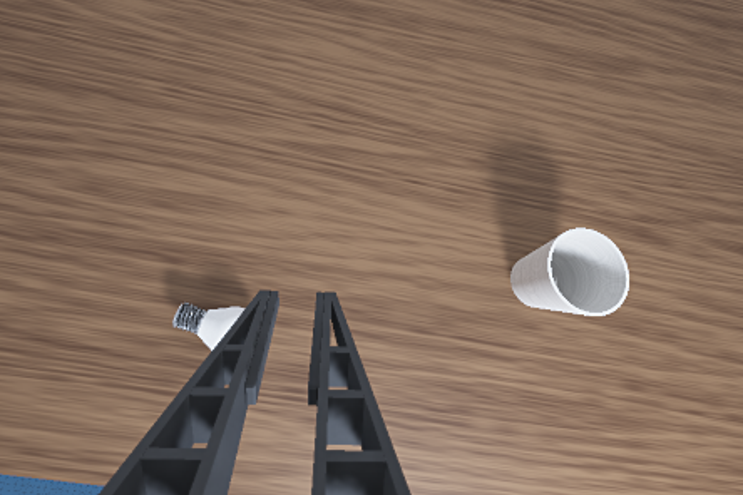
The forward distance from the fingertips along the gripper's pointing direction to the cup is 0.307 meters.
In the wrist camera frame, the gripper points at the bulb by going down.
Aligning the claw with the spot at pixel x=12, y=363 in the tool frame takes 0.300 meters to the left and 0.212 meters down.
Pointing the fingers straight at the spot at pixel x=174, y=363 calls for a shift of 0.154 meters to the left and 0.226 meters down.
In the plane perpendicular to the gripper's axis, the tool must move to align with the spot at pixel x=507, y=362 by 0.196 meters to the right and 0.256 meters down.
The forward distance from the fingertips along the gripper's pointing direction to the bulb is 0.234 meters.
